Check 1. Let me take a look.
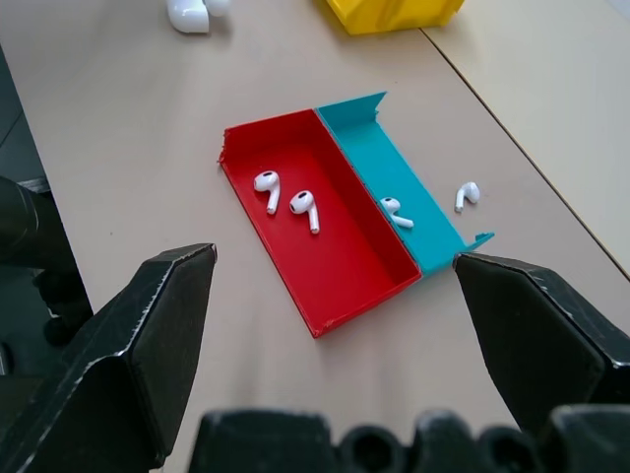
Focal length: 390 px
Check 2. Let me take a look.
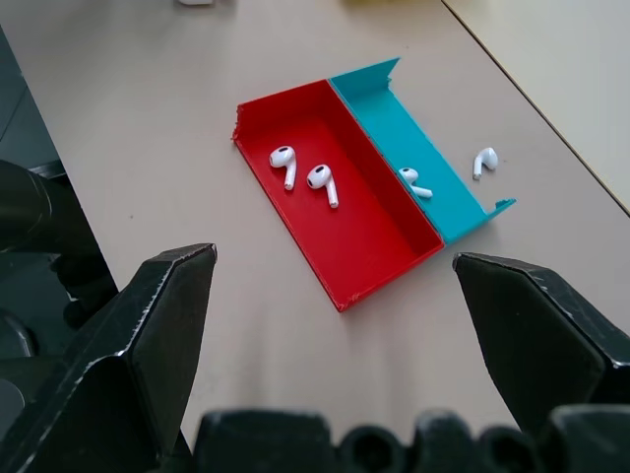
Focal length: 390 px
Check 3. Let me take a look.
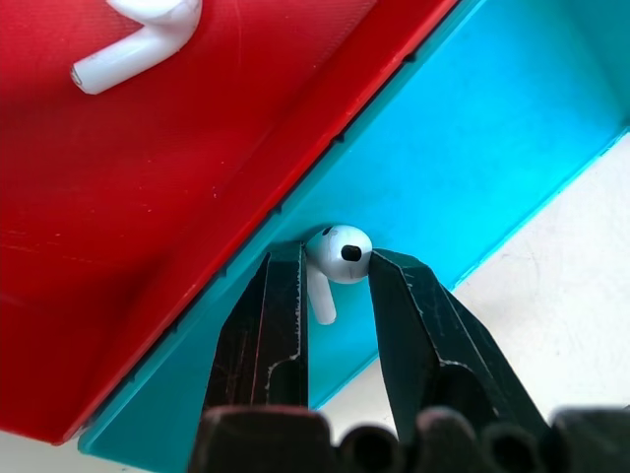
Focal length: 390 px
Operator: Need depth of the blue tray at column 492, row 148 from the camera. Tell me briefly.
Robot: About 4.1 in.
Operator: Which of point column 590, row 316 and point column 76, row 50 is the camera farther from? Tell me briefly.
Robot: Point column 590, row 316 is further away.
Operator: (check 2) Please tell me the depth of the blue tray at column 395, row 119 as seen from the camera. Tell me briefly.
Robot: I'd say 12.7 in.
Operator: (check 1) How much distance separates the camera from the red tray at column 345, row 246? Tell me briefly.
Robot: About 10.8 in from the camera.
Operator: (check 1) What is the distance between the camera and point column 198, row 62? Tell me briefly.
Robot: Roughly 13.0 in from the viewpoint.
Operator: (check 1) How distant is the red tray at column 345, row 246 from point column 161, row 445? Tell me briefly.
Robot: It's about 8.5 in.
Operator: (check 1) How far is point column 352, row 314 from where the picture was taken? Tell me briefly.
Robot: Looks like 9.2 in.
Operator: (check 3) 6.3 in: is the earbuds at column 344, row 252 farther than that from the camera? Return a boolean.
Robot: false
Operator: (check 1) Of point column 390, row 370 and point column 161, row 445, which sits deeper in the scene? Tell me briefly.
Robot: Point column 390, row 370 is further away.
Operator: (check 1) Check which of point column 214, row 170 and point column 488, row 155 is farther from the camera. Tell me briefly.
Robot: point column 488, row 155
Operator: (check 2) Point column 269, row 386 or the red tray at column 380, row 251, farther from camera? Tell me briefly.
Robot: The red tray at column 380, row 251, it's more distant.
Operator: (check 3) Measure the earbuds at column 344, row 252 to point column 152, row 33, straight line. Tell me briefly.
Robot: About 2.5 in apart.
